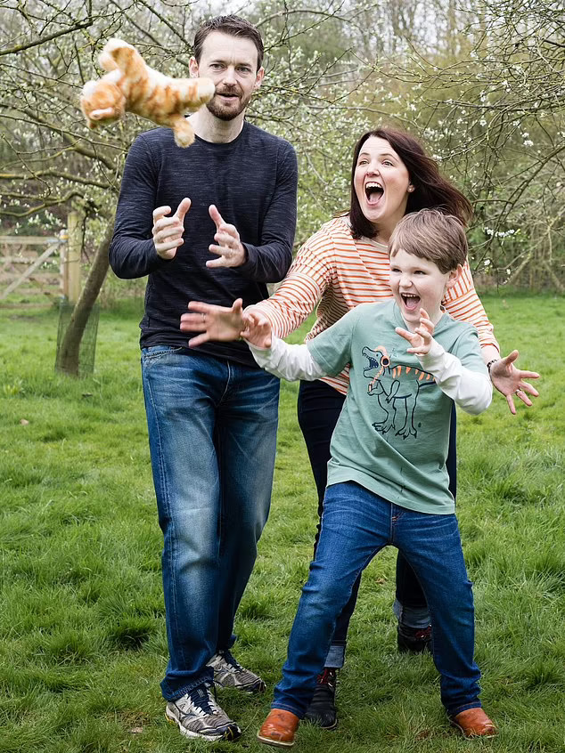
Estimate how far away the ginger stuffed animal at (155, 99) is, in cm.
209.6
